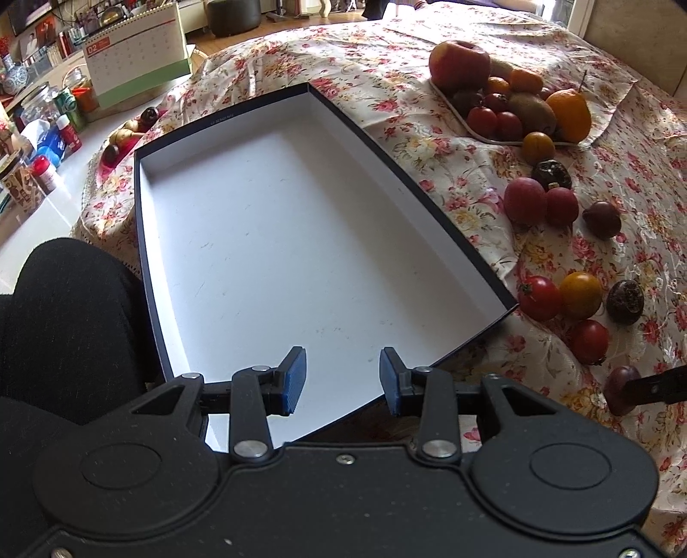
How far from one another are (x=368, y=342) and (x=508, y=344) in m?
0.100

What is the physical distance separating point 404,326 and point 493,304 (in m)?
0.065

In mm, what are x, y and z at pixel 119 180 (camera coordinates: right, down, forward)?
(-350, -153, 385)

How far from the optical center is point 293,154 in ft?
1.031

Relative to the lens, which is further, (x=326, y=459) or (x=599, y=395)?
(x=599, y=395)

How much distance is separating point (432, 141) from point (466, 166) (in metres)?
0.040

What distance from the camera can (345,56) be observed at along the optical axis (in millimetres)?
393

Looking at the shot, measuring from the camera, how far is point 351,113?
12.82 inches

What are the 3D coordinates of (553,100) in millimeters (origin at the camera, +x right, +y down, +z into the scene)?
(254, -221, 288)

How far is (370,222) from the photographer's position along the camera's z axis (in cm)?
26.7

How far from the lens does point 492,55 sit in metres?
0.425

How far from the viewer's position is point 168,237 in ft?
0.871

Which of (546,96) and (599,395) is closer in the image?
(599,395)

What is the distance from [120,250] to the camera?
0.354m

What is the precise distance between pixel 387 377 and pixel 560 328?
0.180m

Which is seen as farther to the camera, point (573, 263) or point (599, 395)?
point (573, 263)

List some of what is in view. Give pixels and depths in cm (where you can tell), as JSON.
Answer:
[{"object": "white plate", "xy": [485, 139], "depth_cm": 29.1}, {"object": "desk calendar", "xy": [138, 65], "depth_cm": 51.0}, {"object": "black-clad leg", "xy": [65, 309]}, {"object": "shallow dark box", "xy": [434, 206], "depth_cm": 22.9}]

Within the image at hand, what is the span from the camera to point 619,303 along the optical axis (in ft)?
0.643
